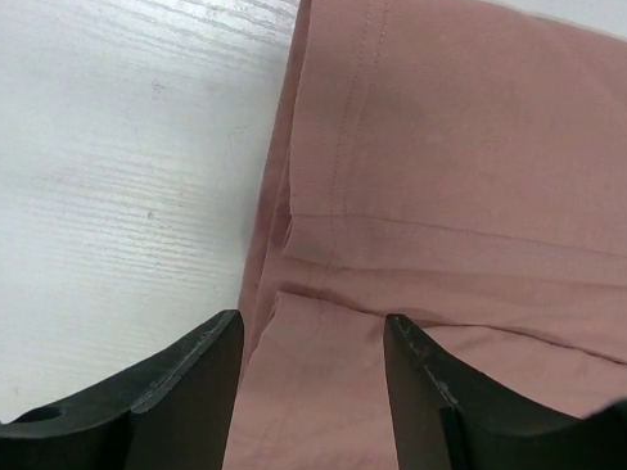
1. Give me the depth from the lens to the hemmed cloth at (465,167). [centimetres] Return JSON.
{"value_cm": 20.4}
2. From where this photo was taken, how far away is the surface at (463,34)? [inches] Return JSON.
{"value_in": 7.4}
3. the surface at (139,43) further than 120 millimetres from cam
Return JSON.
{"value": true}
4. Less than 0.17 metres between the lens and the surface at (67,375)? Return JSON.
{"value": false}
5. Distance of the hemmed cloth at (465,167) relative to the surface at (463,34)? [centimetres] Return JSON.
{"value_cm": 5.0}
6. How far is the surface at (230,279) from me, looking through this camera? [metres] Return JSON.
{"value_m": 0.213}
